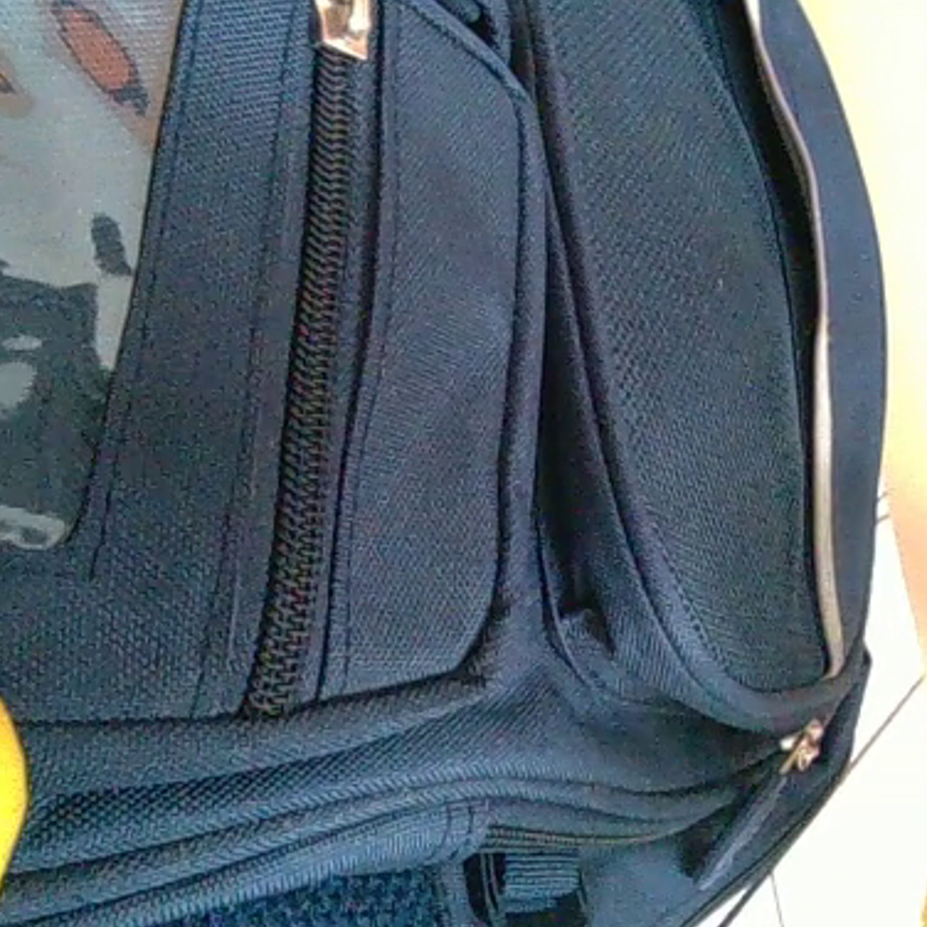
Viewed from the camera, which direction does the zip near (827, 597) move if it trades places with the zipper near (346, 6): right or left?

left

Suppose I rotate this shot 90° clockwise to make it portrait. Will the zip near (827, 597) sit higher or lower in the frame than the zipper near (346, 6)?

lower

